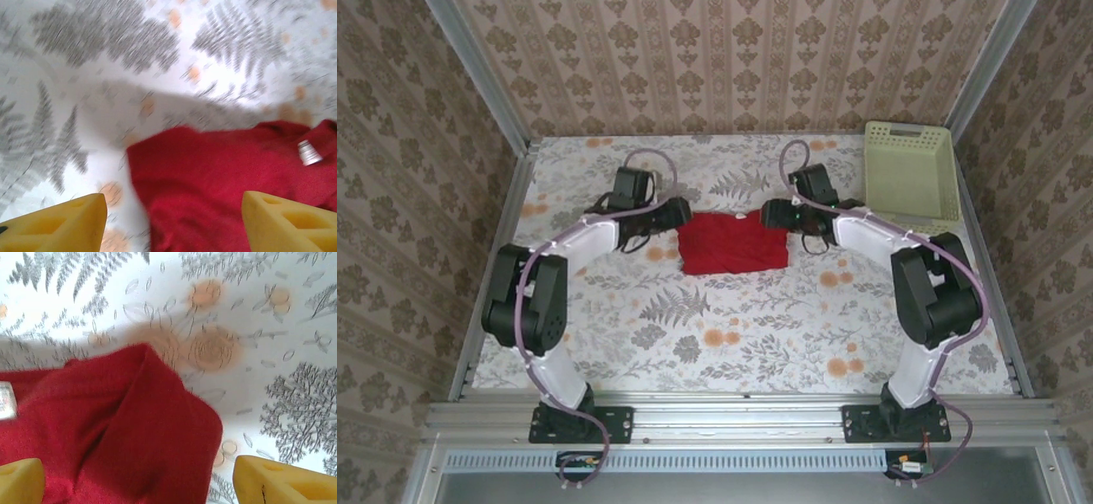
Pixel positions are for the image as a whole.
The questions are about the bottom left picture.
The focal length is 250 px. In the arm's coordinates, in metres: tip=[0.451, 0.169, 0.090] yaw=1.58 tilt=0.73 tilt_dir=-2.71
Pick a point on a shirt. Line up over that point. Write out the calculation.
Shirt: at (89, 431)
Going straight down, the gripper lands at: (149, 463)
Gap right in the image: about -0.028 m
Gap up in the image: about 0.013 m
Image right, in the arm's axes = (cos(yaw), sin(yaw)) = (cos(1.58), sin(1.58)) = (-0.009, 1.000)
Image up, in the arm's axes = (-sin(yaw), cos(yaw)) = (-1.000, -0.009)
Move = gap right * image right + gap up * image up = -0.028 * (-0.009, 1.000) + 0.013 * (-1.000, -0.009) = (-0.013, -0.028) m
New position = tip + move = (0.451, 0.169) + (-0.013, -0.028) = (0.438, 0.141) m
Distance to move = sqrt((-0.013)^2 + (-0.028)^2) = 0.031 m
Lined up to begin with (within 0.02 m)? 0.031 >= 0.02, so no
